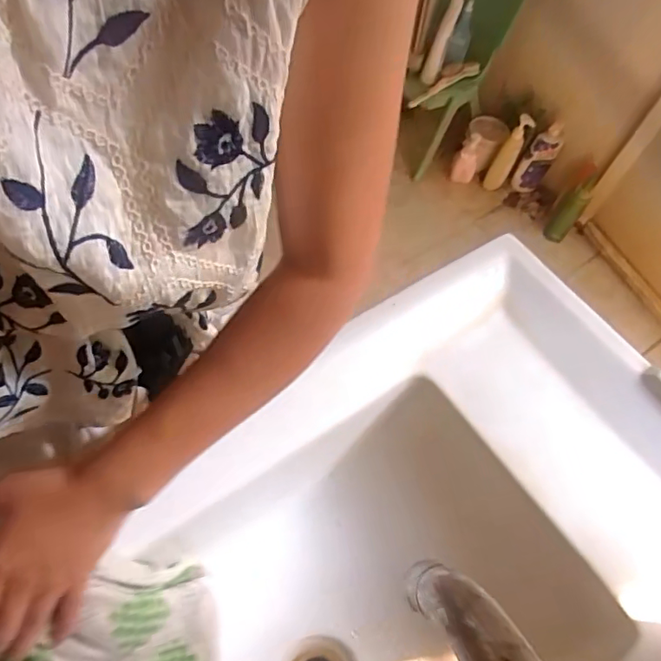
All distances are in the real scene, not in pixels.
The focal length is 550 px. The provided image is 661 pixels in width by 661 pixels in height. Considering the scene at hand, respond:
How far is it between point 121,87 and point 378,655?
0.514 m

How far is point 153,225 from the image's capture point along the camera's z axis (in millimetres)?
243

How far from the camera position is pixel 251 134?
0.226 m

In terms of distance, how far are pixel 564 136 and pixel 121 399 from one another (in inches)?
58.11

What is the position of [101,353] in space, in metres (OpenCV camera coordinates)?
(-0.172, 0.017, 0.415)

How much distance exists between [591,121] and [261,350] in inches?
57.14

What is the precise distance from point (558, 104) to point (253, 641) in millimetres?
1528

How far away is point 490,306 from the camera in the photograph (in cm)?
55.7

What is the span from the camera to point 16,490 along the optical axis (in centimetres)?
33.6

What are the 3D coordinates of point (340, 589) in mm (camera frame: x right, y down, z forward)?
(10, 252, 534)

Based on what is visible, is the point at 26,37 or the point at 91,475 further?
the point at 91,475

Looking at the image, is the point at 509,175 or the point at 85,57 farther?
the point at 509,175

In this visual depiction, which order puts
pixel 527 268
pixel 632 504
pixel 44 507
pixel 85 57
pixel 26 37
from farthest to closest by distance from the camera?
pixel 527 268, pixel 632 504, pixel 44 507, pixel 85 57, pixel 26 37

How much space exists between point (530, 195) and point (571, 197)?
17.5 centimetres

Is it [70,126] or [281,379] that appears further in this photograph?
[281,379]

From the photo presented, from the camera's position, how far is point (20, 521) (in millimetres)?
333

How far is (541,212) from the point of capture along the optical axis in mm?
1703

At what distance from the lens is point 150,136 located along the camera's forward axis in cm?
21.7

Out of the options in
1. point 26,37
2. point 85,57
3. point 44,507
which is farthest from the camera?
point 44,507

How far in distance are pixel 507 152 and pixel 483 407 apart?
130.5 centimetres

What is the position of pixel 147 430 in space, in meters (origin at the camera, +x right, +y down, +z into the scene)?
(-0.114, 0.062, 0.341)

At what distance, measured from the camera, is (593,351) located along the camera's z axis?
0.538 metres

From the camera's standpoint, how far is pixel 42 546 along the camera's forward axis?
33.6 centimetres
